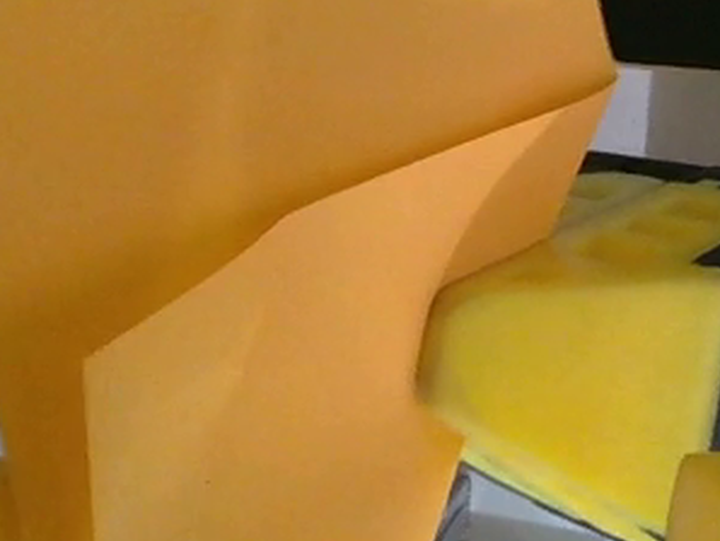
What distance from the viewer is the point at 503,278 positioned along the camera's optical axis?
0.121 meters

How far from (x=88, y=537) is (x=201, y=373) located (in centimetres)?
1.8

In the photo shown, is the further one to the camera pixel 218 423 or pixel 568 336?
pixel 568 336

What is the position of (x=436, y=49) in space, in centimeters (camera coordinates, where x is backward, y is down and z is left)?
(-11.5, -2.7, -0.9)

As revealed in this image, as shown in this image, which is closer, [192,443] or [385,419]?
[192,443]

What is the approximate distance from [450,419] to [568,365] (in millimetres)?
16

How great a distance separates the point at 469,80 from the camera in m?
0.119

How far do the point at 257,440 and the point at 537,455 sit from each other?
0.037 meters

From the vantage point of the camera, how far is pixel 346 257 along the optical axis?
105mm

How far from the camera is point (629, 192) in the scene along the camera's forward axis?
158 millimetres

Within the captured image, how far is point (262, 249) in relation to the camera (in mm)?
96

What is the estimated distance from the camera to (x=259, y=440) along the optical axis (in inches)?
4.00

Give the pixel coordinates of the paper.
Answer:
(216,54)

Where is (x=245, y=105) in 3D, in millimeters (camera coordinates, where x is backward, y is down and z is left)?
(-99, -18, 12)

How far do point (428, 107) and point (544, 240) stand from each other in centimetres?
3.0

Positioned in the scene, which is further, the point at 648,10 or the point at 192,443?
the point at 648,10

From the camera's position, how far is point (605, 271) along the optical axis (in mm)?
122

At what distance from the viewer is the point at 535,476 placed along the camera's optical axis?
0.120m
